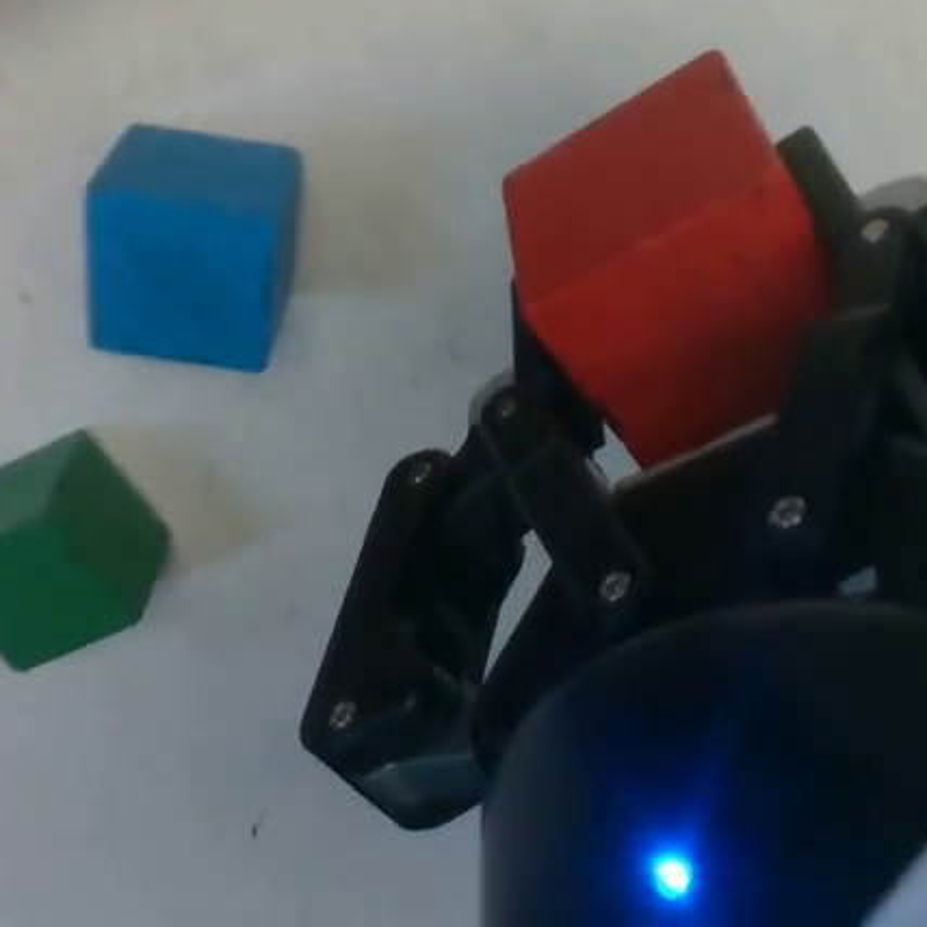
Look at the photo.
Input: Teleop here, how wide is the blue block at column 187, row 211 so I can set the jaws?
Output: I'd estimate 5.7 cm.
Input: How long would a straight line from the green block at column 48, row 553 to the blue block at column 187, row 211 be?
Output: Just about 12.6 cm.
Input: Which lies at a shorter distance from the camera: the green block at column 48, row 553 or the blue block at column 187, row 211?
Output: It's the blue block.
